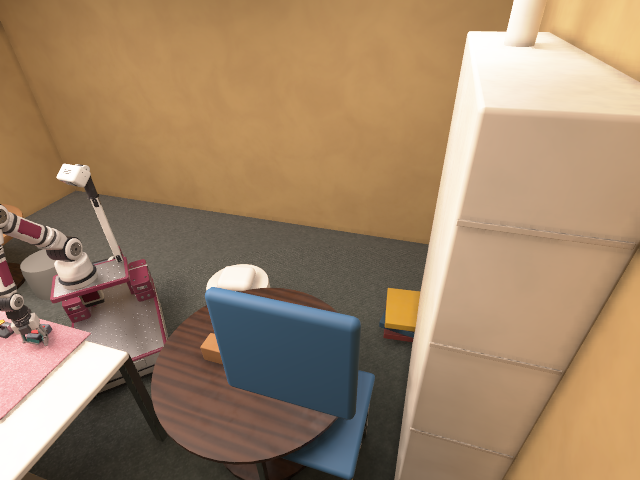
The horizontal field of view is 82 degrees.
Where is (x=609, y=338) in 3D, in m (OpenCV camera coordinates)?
(0.606, 0.206, 0.768)

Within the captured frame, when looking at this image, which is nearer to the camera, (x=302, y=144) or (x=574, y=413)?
(x=574, y=413)

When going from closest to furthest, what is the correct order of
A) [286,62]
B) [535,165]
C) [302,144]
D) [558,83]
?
[535,165] < [558,83] < [286,62] < [302,144]

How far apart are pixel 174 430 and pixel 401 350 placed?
153.3 cm

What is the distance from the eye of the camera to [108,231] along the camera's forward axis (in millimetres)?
1871

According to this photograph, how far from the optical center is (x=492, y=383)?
104.0cm

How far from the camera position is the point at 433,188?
3167 mm

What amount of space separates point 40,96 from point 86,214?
1.318 meters

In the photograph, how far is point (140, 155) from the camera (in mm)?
3956

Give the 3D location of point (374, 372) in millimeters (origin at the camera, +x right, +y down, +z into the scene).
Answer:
(348, 847, 2346)

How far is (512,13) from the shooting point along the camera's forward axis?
1.250 m

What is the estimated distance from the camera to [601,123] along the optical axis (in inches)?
24.50

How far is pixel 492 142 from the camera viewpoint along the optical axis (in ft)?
2.266

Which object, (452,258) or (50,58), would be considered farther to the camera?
(50,58)

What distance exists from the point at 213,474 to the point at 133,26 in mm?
3481

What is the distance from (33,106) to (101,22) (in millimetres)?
1443

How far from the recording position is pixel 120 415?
2143 millimetres

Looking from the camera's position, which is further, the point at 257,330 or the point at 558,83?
the point at 257,330

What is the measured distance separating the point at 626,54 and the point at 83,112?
4.484 meters

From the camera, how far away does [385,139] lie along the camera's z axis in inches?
120.41

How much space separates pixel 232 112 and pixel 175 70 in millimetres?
613

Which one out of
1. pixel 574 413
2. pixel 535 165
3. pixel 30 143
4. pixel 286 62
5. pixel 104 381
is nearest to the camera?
pixel 535 165

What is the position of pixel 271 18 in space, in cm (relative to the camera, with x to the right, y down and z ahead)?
(-37.1, -169.5, 280.9)
